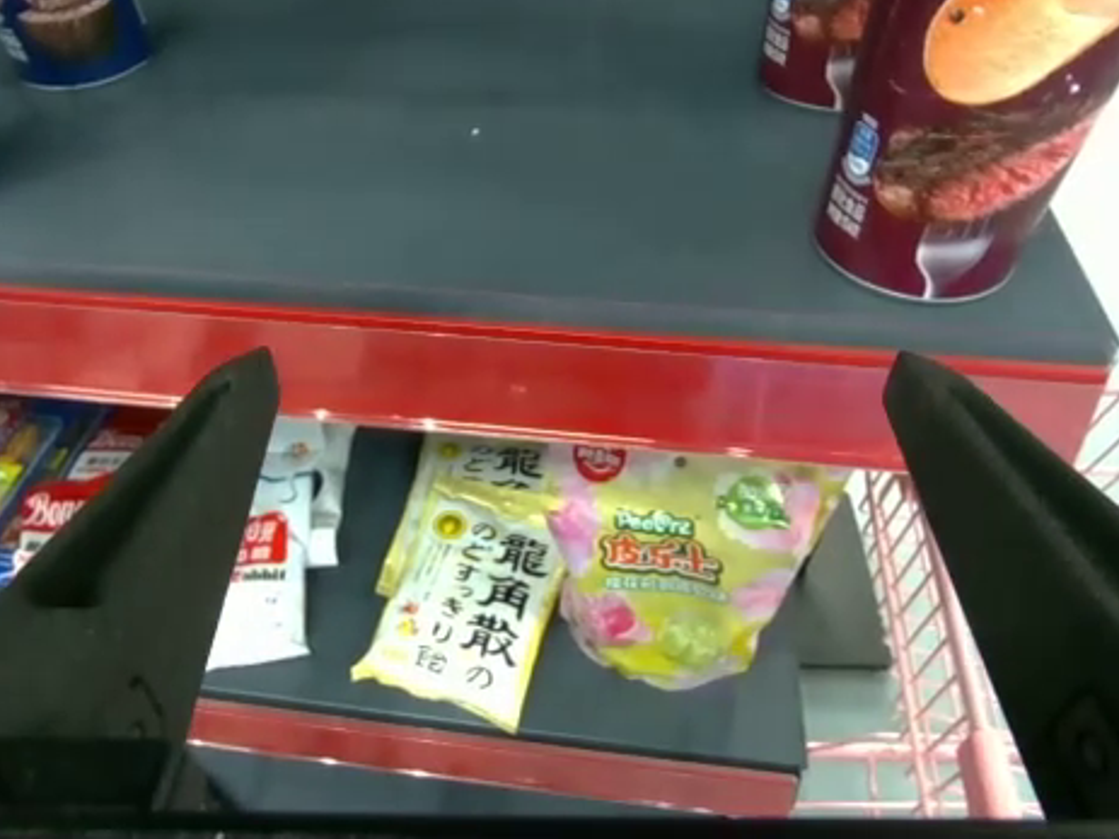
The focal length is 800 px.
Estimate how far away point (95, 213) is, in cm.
30.5
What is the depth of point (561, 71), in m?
0.377
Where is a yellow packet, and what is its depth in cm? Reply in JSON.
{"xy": [482, 586], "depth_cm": 62.3}
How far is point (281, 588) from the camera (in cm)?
62.4
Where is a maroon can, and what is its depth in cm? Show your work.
Pixel: (967, 126)
Edge pixels: (851, 83), (1084, 144)
Size in the image = √((1084 − 851)² + (144 − 83)²) = 241 px
True size ≈ 6.3 cm
Distance from the camera = focal length × true size / size in the image = 800 × 6.3 / 241 = 20.9 cm
